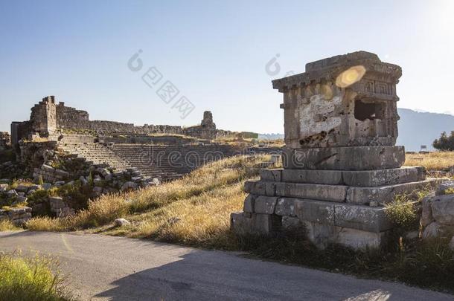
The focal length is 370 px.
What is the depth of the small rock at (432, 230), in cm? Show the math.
Edge pixels: (424, 229), (440, 229)
Actual size ≈ 22.0 cm
Size in pixels = 440 − 424 = 16 px
Distance = focal length × actual size ÷ size in pixels = 370 × 22.0 ÷ 16 = 508.8 cm
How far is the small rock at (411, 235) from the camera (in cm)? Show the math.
Edge pixels: (405, 236), (419, 233)
Actual size ≈ 21.0 cm
Size in pixels = √((419 − 405)² + (236 − 233)²) = 14 px
Distance = focal length × actual size ÷ size in pixels = 370 × 21.0 ÷ 14 = 555.0 cm
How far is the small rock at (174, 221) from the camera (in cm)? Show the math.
Edge pixels: (167, 222), (180, 218)
Actual size ≈ 32.8 cm
Size in pixels = √((180 − 167)² + (222 − 218)²) = 14 px
Distance = focal length × actual size ÷ size in pixels = 370 × 32.8 ÷ 14 = 866.9 cm
